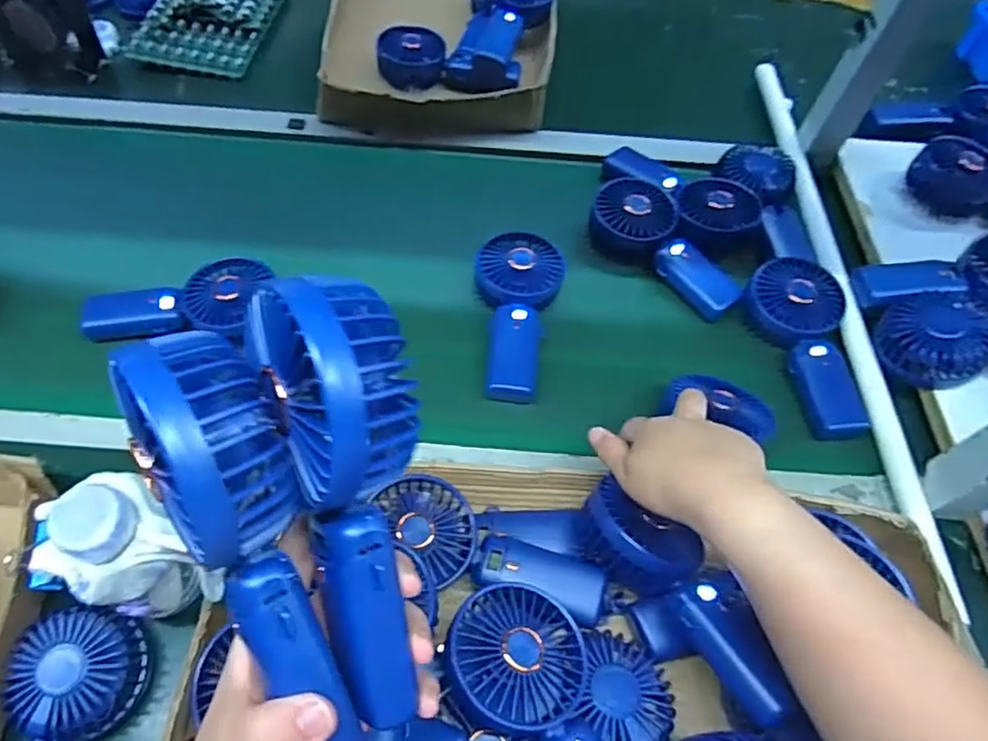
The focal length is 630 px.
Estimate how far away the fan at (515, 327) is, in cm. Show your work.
Edge pixels: (529, 233), (487, 396)
Actual size ≈ 16.3 cm
Apparent size = √((529 - 487)² + (396 - 233)²) = 168 px
Distance from the camera = focal length × actual size / apparent size = 630 × 16.3 / 168 = 61.1 cm
